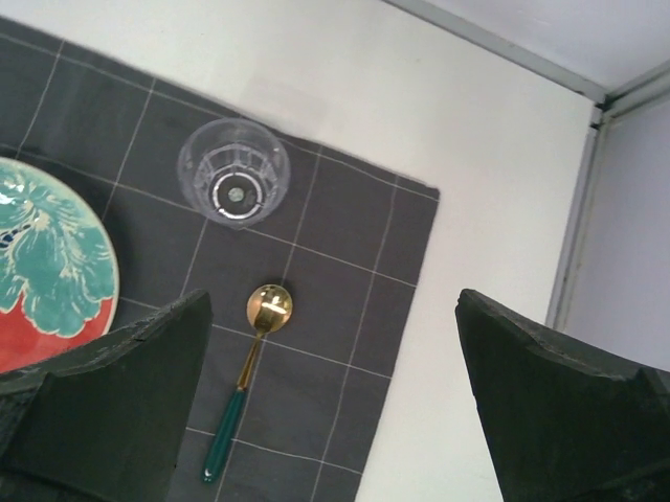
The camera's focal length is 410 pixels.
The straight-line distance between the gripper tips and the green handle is 29.4 centimetres.
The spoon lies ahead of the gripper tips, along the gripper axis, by 11.6 centimetres.
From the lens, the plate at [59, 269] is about 35.0 centimetres away.
